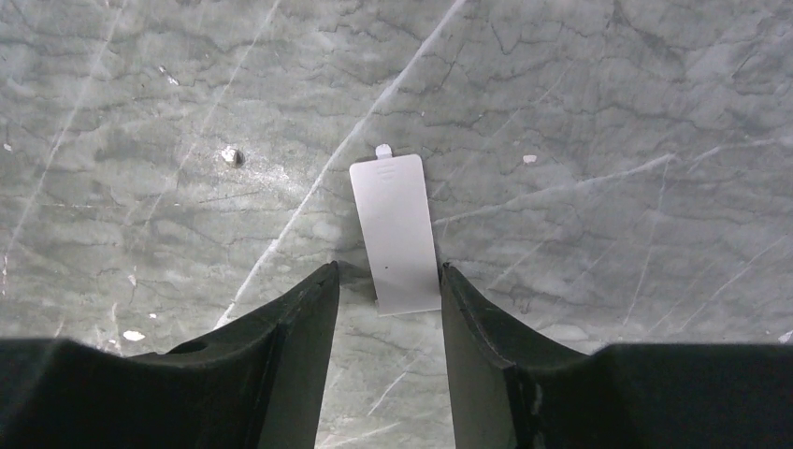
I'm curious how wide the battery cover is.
2.4 cm
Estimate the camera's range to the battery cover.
14.2 cm
